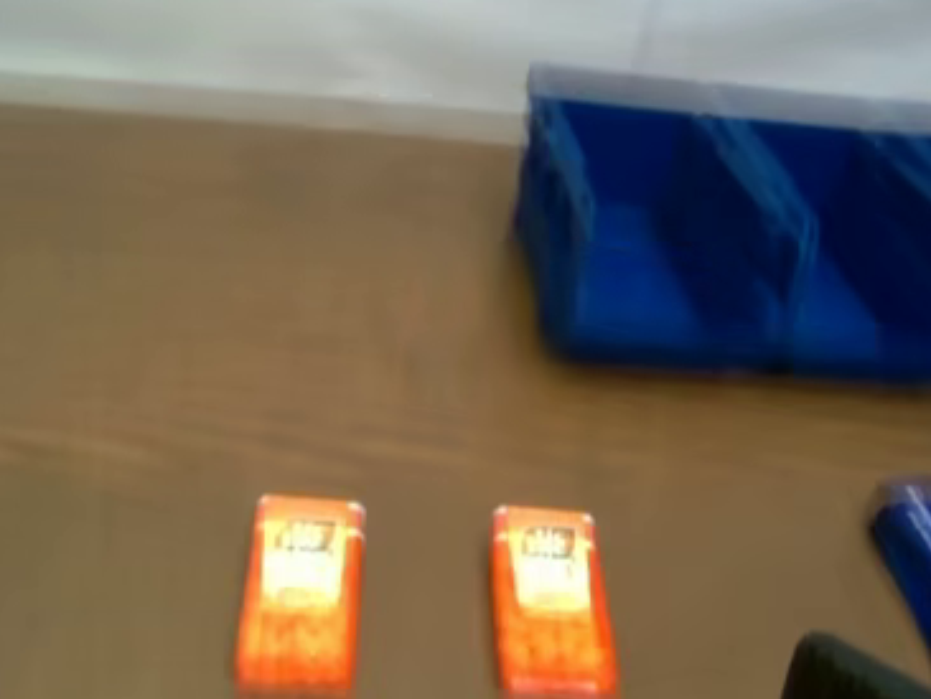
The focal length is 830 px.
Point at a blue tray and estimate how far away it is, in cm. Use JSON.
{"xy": [677, 232], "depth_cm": 46.1}
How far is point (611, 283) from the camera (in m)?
0.446
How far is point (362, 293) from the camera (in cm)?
42.1
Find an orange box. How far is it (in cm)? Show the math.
Location: (553, 629)
Edges: (497, 616), (606, 608)
Apparent size = sqrt((606 - 497)**2 + (616 - 608)**2) = 109 px
Real size ~ 3.7 cm
Distance = focal length * real size / apparent size = 830 * 3.7 / 109 = 28.2 cm
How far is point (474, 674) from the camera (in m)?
0.270
